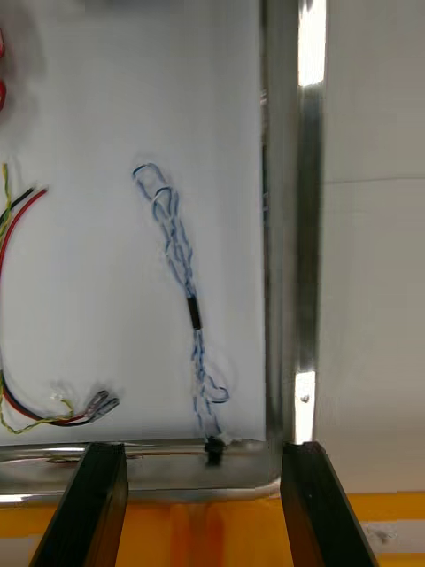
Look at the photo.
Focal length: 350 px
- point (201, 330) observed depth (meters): 0.214
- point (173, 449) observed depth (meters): 0.233
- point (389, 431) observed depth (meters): 0.238
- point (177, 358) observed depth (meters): 0.220
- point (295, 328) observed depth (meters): 0.183
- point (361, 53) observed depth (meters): 0.171
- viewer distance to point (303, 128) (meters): 0.154
